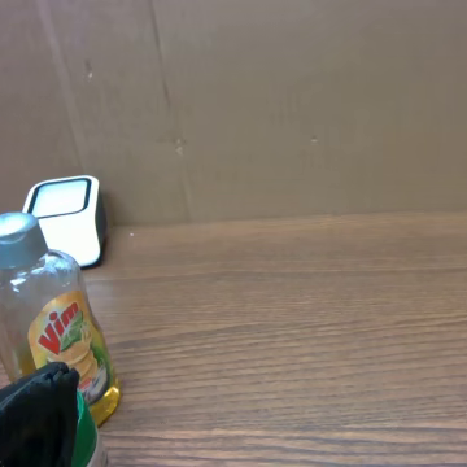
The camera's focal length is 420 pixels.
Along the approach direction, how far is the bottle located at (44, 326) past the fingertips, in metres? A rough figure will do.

0.14 metres

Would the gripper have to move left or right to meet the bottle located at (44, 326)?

left

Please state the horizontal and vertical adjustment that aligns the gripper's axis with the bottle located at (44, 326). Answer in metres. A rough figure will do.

left: 0.16 metres, down: 0.09 metres

